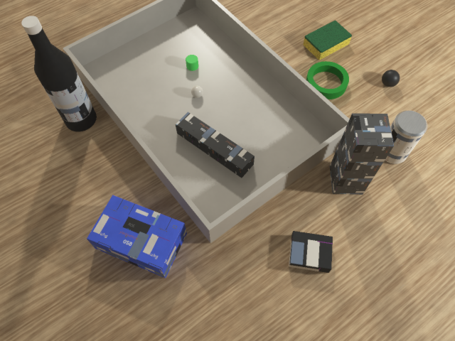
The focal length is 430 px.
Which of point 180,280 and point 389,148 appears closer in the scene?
point 389,148

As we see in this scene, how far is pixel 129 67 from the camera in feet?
3.644

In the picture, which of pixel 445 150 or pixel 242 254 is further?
pixel 445 150

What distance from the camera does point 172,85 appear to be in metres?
1.082

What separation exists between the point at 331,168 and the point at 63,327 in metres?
0.636

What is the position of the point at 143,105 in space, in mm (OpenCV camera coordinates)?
(-206, -160, 1052)

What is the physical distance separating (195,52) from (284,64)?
25.6 centimetres

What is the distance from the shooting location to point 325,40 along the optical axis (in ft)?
3.652

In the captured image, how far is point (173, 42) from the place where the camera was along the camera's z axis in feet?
3.784

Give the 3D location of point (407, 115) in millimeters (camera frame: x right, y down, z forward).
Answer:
(375, -115, 890)

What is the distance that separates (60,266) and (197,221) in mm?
291

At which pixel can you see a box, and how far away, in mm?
(360, 153), 783 mm

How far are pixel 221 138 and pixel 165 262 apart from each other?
1.004 feet

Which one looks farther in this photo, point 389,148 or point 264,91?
point 264,91

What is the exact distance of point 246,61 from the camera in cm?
112.0

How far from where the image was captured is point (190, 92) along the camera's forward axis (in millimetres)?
1071

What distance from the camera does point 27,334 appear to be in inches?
31.59

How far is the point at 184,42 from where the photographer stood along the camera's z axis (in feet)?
3.784
